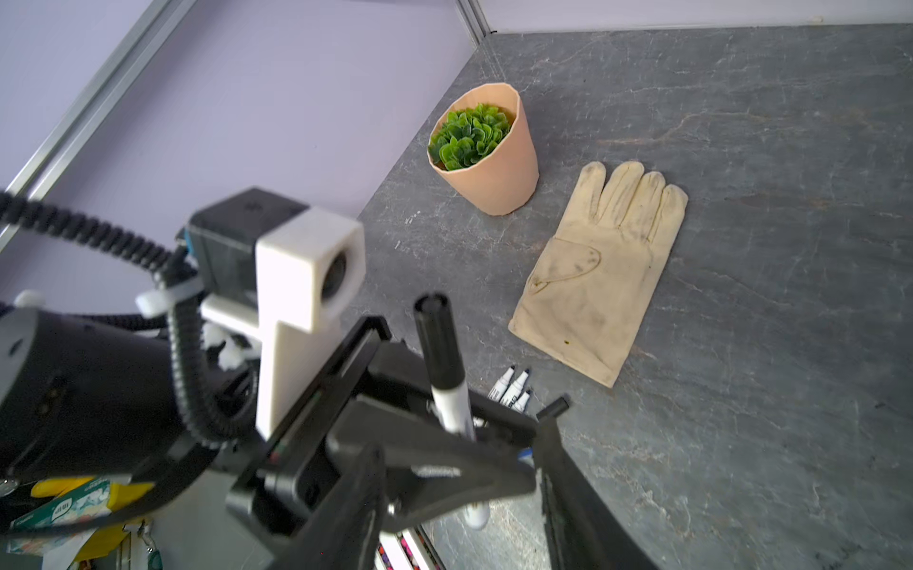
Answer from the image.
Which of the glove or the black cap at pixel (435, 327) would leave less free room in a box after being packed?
the glove
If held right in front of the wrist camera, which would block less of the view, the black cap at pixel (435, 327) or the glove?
the black cap
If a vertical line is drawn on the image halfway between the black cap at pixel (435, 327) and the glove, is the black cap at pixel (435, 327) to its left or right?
left
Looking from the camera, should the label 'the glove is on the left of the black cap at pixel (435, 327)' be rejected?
yes
